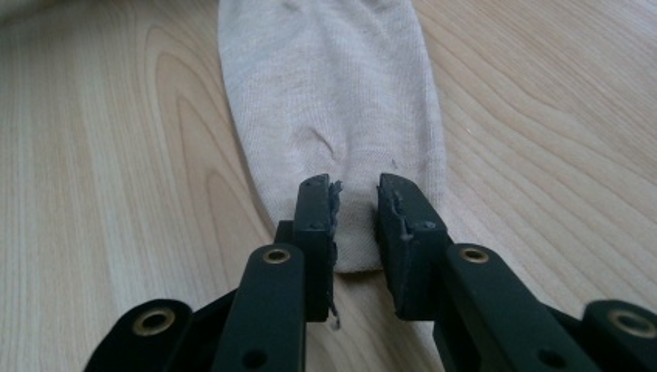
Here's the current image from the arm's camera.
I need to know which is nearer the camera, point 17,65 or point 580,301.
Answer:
It's point 580,301.
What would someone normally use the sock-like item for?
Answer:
A sock is normally worn on the foot to keep it warm and comfortable.
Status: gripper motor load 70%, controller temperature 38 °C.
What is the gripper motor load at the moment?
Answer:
70%
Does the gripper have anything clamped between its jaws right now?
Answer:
No, nothing appears to be clamped between its jaws.
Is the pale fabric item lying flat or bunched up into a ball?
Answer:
It is lying mostly flat, with a few small wrinkles.
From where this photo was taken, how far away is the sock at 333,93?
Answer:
The camera is 13.3 centimeters from the sock at 333,93.
